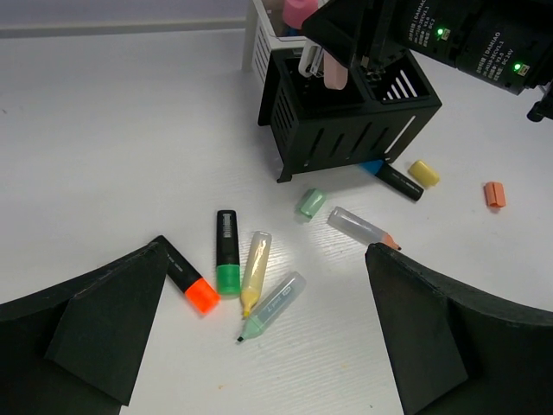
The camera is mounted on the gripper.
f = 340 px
The blue-and-black marker seen at (x=393, y=178) vs the orange-capped marker seen at (x=187, y=280), which is nearer the lens?
1. the orange-capped marker
2. the blue-and-black marker
Answer: 1
Which of the green-capped marker seen at (x=227, y=259) and the orange cap seen at (x=494, y=194) is at the greater distance from the camera?
1. the green-capped marker
2. the orange cap
Answer: 2
distance camera the yellow pen seen at (x=256, y=270)
1. 19.2 cm
2. 4.6 cm
3. 9.3 cm
4. 39.5 cm
Answer: 4
For my depth test, please say which of the pale green highlighter seen at (x=273, y=304) and the green cap seen at (x=310, y=202) is the farther object.
1. the green cap
2. the pale green highlighter
Answer: 1
Is it the yellow cap seen at (x=423, y=172) or the spot at (x=422, y=273) that's farther from the camera?
1. the yellow cap seen at (x=423, y=172)
2. the spot at (x=422, y=273)
Answer: 1
what is the distance from camera to the spot at (x=176, y=213) minus the distance to the spot at (x=440, y=376)
1. 33.4 cm
2. 16.3 cm
3. 7.9 cm
Answer: 1
Which has the lower depth value, the spot at (x=187, y=114) or the spot at (x=209, y=271)?
1. the spot at (x=187, y=114)
2. the spot at (x=209, y=271)
Answer: 2
